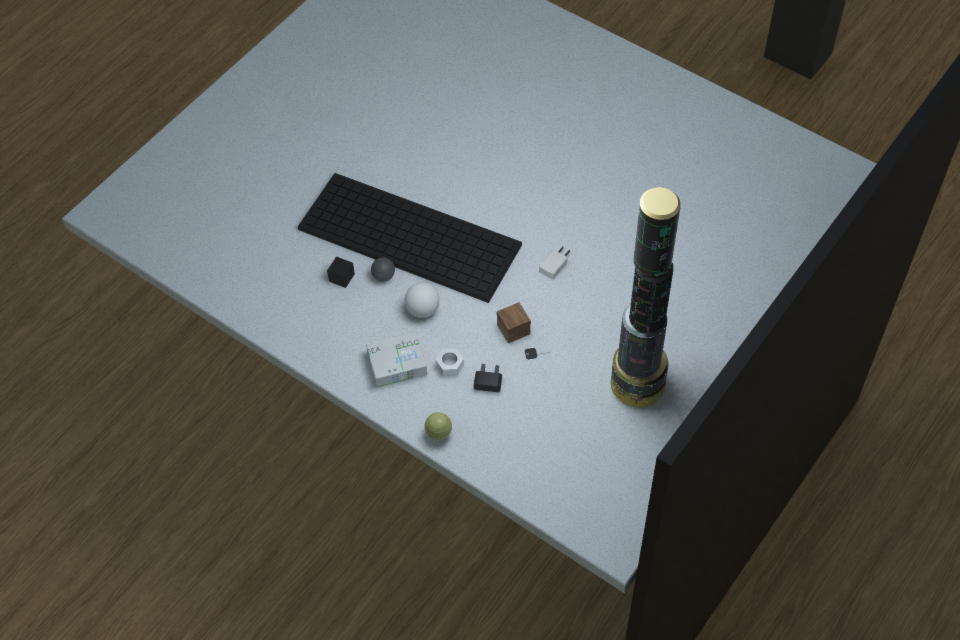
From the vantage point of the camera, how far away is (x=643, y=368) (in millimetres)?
2137

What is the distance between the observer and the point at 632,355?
211.5 centimetres

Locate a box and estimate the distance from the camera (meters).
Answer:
(396, 359), 2.244 meters

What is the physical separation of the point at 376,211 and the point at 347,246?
0.08 meters

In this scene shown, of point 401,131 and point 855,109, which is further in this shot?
point 855,109

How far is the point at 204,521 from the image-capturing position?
290.9cm

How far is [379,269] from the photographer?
2.33 m

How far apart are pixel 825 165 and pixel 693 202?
248 millimetres

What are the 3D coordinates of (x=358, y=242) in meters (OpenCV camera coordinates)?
(-0.203, -0.130, 2.388)

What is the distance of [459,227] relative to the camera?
2401 millimetres

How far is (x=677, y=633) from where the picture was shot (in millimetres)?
2491

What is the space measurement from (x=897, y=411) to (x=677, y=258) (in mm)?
897

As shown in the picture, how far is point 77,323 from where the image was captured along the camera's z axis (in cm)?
318.7

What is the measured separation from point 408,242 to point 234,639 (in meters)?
0.91

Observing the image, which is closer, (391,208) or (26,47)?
(391,208)

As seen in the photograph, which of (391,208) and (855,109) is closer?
(391,208)

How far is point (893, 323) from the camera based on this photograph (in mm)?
3143

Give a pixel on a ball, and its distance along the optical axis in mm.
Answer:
[422,300], 2278 mm

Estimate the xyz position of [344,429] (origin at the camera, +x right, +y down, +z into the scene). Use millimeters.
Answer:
(-287, 232, 3022)
